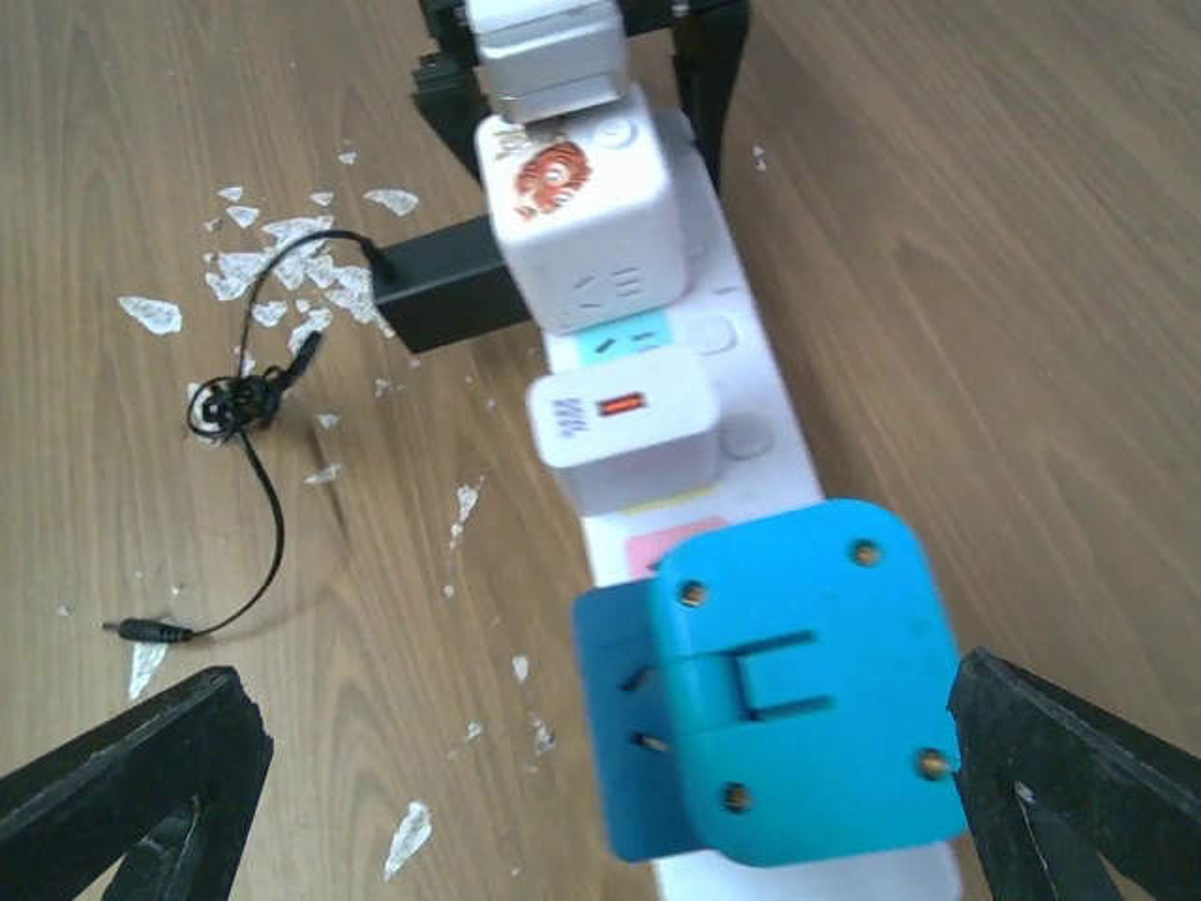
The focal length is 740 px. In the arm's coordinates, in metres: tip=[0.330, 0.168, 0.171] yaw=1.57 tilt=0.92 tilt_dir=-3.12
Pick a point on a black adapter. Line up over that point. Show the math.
Black adapter: at (453, 301)
Spot straight below the gripper: (618, 749)
Offset right in the picture ≈ -0.056 m
Offset up in the picture ≈ 0.150 m
Picture right, in the arm's axes = (cos(yaw), sin(yaw)) = (cos(1.57), sin(1.57)) = (0.001, 1.000)
Picture up, in the arm's axes = (-sin(yaw), cos(yaw)) = (-1.000, 0.001)
Move = offset right × picture right + offset up × picture up = -0.056 × (0.001, 1.000) + 0.150 × (-1.000, 0.001) = (-0.150, -0.056) m
New position = tip + move = (0.330, 0.168) + (-0.150, -0.056) = (0.180, 0.112) m
Distance to move = √((-0.150)² + (-0.056)²) = 0.160 m
Lined up before the move (within 0.02 m)? 0.160 ≥ 0.02, so no
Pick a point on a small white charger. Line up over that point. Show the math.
Small white charger: at (623, 434)
Spot straight below the gripper: (618, 749)
Offset right in the picture ≈ 0.003 m
Offset up in the picture ≈ 0.082 m
Picture right, in the arm's axes = (cos(yaw), sin(yaw)) = (cos(1.57), sin(1.57)) = (0.001, 1.000)
Picture up, in the arm's axes = (-sin(yaw), cos(yaw)) = (-1.000, 0.001)
Move = offset right × picture right + offset up × picture up = 0.003 × (0.001, 1.000) + 0.082 × (-1.000, 0.001) = (-0.082, 0.003) m
New position = tip + move = (0.330, 0.168) + (-0.082, 0.003) = (0.248, 0.171) m
Distance to move = √((-0.082)² + 0.003²) = 0.082 m
Lined up before the move (within 0.02 m)? 0.082 ≥ 0.02, so no
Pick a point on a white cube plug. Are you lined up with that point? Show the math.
White cube plug: at (584, 207)
Spot straight below the gripper: (618, 749)
Offset right in the picture ≈ -0.008 m
Offset up in the picture ≈ 0.155 m
Picture right, in the arm's axes = (cos(yaw), sin(yaw)) = (cos(1.57), sin(1.57)) = (0.001, 1.000)
Picture up, in the arm's axes = (-sin(yaw), cos(yaw)) = (-1.000, 0.001)
Move = offset right × picture right + offset up × picture up = -0.008 × (0.001, 1.000) + 0.155 × (-1.000, 0.001) = (-0.155, -0.008) m
New position = tip + move = (0.330, 0.168) + (-0.155, -0.008) = (0.175, 0.160) m
Distance to move = √((-0.155)² + (-0.008)²) = 0.155 m
Lined up (within 0.02 m)? 0.155 ≥ 0.02, so no
